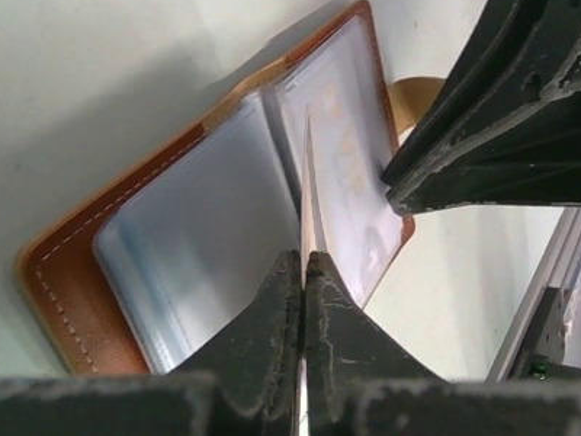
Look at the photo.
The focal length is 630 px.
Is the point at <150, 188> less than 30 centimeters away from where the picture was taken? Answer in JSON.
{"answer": true}
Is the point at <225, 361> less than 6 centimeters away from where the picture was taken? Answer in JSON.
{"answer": false}
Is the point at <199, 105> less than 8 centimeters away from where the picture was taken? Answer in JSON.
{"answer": false}
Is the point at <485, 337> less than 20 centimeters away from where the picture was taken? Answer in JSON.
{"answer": false}
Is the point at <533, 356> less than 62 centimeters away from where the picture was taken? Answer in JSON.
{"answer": true}
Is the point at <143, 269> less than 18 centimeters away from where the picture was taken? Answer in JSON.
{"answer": true}
